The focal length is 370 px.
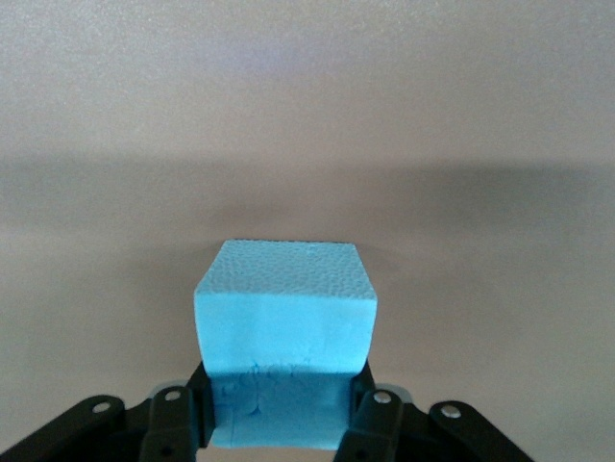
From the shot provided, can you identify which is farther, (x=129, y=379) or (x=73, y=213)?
(x=129, y=379)

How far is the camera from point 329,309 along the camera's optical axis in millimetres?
120

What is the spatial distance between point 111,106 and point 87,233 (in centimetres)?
5.8

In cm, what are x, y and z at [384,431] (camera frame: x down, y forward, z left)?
(5.0, 9.5, -1.9)

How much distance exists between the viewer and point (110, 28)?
0.459 feet

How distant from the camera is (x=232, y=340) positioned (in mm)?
122

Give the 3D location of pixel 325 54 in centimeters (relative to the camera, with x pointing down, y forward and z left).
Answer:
(-7.1, 14.6, -0.6)

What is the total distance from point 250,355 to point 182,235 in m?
0.072

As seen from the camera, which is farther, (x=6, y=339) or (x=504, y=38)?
(x=6, y=339)

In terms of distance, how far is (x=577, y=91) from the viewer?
15.5 centimetres

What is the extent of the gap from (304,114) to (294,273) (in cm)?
6.6

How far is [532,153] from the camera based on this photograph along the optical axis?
163 millimetres

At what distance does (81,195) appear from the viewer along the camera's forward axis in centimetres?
16.2

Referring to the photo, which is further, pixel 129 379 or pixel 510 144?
pixel 129 379

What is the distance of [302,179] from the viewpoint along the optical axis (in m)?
0.163

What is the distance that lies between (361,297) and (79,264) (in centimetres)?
13.5

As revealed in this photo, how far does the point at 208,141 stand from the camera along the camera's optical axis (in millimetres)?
156

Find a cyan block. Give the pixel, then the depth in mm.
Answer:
[284,332], 121 mm
